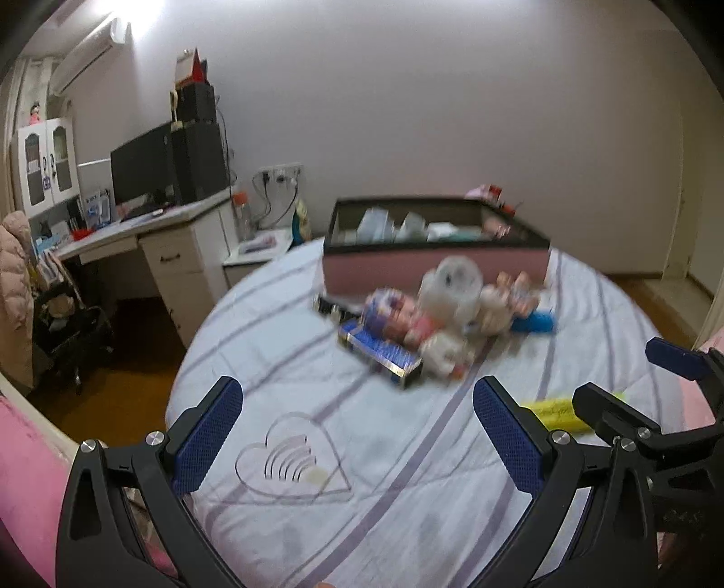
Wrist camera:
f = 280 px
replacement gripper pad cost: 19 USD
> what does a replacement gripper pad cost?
19 USD
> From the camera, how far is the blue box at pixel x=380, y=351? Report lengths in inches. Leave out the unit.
8.3
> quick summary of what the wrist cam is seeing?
A gripper with blue-padded jaws faces a bed-like surface covered in a white striped cloth, with a pile of small toys and an open bin on it and a desk with a monitor in the background.
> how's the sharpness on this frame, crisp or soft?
A bit soft and grainy
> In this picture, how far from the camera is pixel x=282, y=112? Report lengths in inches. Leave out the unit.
44.7
